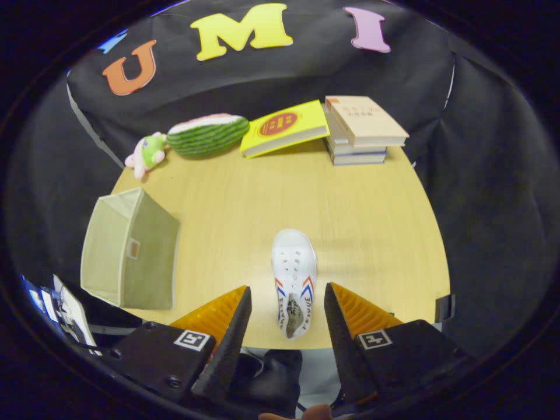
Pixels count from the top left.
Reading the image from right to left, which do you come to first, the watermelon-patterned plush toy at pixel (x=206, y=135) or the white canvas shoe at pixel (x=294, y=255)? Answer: the white canvas shoe
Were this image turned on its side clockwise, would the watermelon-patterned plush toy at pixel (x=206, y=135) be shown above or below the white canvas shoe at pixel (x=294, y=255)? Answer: above
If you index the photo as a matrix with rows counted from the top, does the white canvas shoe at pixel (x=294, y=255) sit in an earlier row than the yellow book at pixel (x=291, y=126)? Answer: no
